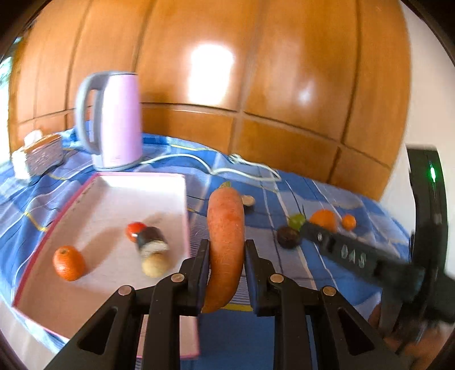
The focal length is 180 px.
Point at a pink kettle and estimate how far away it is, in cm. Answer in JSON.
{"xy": [113, 140], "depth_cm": 32.2}
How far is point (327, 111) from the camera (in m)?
0.473
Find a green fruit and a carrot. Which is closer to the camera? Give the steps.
Green fruit: at (296, 220), depth ~ 29.6 cm
Carrot: at (225, 212), depth ~ 12.3 cm
Depths: 12.3 < 29.6
Closer to the camera: carrot
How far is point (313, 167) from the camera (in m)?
0.576
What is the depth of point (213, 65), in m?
0.426
